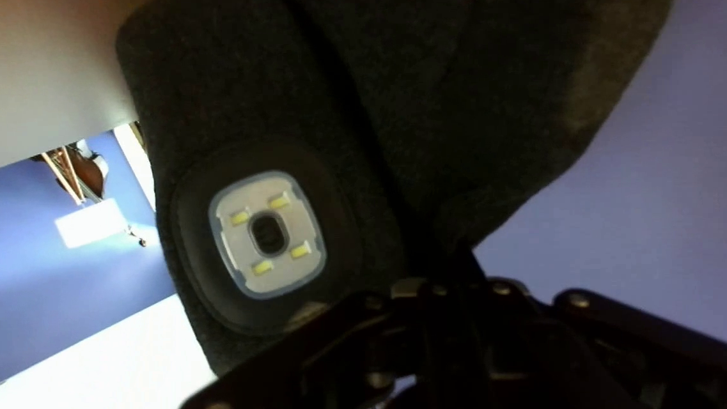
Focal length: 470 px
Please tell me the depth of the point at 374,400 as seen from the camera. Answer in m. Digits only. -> 0.12
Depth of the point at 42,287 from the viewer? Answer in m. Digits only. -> 4.17
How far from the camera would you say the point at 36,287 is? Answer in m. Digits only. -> 4.14
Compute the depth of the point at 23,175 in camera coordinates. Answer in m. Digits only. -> 4.13
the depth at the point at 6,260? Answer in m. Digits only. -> 4.01
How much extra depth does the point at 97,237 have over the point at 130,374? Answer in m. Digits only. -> 0.60
